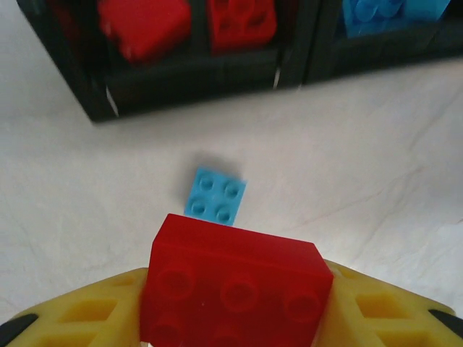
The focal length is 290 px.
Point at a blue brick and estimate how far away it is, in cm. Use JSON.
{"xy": [215, 195], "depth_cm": 17.5}
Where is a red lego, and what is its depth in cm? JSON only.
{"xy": [226, 285], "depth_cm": 6.9}
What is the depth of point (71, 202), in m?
0.185
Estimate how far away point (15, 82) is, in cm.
17.6
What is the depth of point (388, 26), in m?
0.174
